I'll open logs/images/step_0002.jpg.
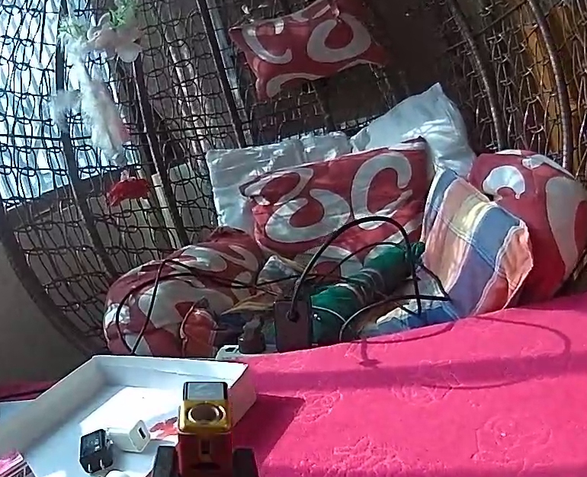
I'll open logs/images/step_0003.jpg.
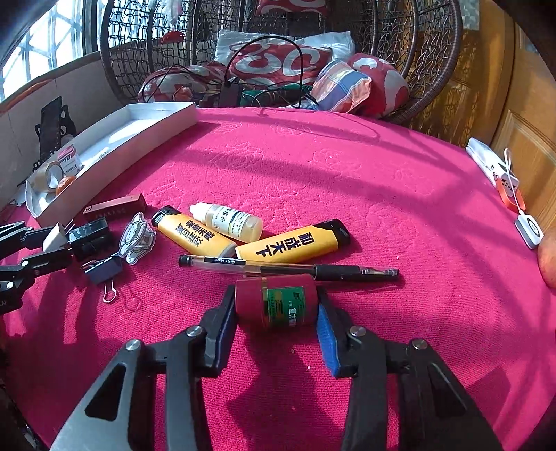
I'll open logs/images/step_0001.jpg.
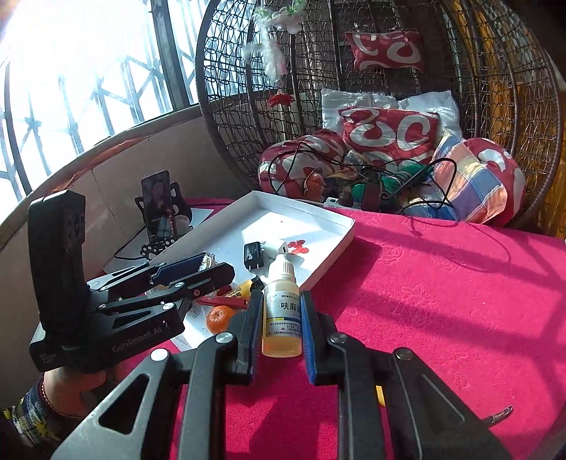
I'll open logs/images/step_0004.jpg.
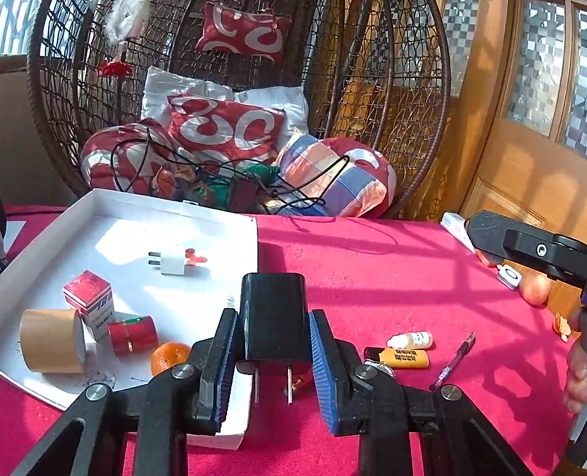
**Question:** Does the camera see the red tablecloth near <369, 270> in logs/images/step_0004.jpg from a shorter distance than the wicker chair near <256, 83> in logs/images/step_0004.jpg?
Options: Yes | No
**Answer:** Yes

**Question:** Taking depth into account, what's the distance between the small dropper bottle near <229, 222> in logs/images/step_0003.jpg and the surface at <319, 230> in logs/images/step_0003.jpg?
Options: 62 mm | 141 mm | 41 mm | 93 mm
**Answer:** 62 mm

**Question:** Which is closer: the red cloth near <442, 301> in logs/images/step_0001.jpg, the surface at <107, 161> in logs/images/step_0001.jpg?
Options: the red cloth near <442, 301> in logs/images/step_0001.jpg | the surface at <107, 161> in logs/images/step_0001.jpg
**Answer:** the red cloth near <442, 301> in logs/images/step_0001.jpg

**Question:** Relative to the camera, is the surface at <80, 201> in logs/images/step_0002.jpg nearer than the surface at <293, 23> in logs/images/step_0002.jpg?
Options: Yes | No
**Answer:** Yes

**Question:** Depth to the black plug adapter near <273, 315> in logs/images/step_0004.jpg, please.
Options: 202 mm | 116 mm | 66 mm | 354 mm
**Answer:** 116 mm

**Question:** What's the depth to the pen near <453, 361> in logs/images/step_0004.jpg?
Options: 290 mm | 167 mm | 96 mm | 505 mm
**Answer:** 290 mm

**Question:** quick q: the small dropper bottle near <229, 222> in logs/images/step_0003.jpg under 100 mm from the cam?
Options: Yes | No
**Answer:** No

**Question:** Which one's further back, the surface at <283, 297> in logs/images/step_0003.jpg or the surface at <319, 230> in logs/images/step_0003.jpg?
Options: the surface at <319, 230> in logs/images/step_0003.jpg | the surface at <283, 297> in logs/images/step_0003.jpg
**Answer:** the surface at <319, 230> in logs/images/step_0003.jpg

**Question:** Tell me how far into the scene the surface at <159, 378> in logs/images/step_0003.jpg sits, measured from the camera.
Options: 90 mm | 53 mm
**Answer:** 90 mm

